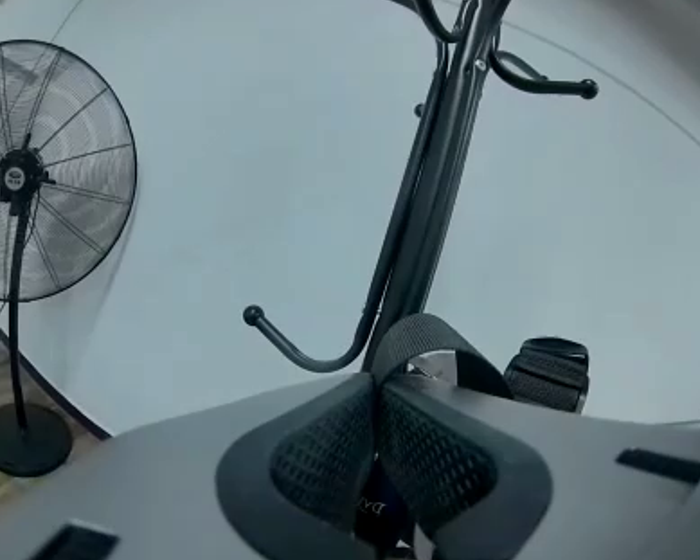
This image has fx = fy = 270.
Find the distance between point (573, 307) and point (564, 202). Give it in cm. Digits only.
36.1
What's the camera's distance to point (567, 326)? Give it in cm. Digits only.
76.4
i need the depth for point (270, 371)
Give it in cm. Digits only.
83.5
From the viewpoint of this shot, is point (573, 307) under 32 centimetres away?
no
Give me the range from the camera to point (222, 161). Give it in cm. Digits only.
79.8
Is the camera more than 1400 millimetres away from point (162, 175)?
no
